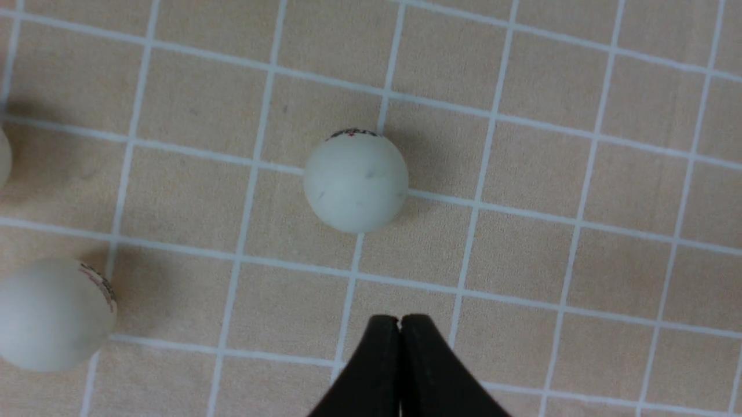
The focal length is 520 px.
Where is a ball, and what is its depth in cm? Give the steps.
Position in the image: (356, 177)
Opposite edges: (319, 218), (393, 145)
Span in pixels = √((393 − 319)² + (218 − 145)²) = 104 px
Physical span ≈ 3.8 cm
Distance = focal length × physical span ÷ span in pixels = 520 × 3.8 ÷ 104 = 19.0 cm
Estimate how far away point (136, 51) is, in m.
0.207
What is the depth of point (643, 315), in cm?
24.5
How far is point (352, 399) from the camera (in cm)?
8.1
